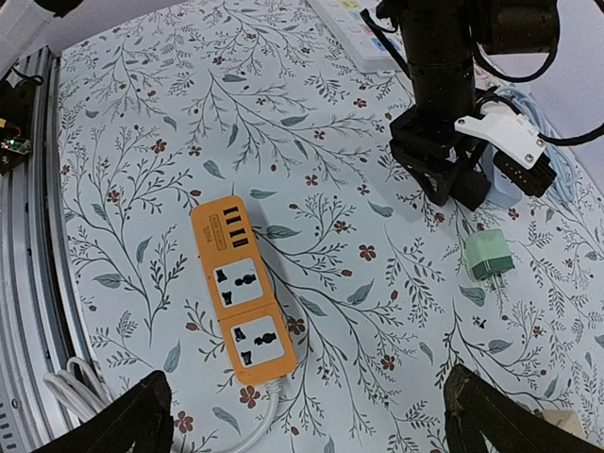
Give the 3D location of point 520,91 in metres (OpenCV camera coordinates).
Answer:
(0.336, -0.207, 0.391)

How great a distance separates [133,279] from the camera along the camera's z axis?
273 millimetres

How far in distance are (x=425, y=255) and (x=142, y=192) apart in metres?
0.298

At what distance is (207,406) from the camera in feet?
0.766

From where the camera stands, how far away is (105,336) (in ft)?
0.812

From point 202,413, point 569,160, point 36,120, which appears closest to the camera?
point 202,413

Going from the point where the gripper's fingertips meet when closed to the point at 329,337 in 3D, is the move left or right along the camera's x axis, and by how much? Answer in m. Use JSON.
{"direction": "right", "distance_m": 0.022}

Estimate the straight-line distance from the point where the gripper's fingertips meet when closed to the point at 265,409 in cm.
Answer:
17.9

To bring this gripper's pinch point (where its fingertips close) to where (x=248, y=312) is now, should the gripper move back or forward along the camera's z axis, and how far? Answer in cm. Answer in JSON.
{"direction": "forward", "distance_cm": 14.8}

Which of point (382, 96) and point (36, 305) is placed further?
point (382, 96)

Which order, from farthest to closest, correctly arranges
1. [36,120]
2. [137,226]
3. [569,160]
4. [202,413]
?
[569,160]
[36,120]
[137,226]
[202,413]

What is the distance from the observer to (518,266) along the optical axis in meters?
0.306

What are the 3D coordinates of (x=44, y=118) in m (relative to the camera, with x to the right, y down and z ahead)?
(-0.388, -0.160, 0.358)

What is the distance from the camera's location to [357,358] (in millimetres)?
260

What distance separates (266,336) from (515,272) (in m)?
0.276

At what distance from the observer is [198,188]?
1.041ft

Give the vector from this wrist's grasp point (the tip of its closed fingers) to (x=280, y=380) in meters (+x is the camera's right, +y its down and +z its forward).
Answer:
(-0.020, 0.078, 0.155)

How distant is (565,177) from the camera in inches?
14.53

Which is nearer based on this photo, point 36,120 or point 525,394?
point 525,394

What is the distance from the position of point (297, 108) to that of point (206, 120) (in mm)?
110

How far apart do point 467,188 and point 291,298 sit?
0.216 m

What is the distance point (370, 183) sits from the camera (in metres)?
0.334

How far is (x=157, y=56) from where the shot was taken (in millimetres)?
407

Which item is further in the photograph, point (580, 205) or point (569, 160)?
point (569, 160)

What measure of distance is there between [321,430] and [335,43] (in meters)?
0.495

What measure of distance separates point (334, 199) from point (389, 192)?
0.061 meters

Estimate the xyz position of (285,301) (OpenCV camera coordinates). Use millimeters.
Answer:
(-16, 67, 278)
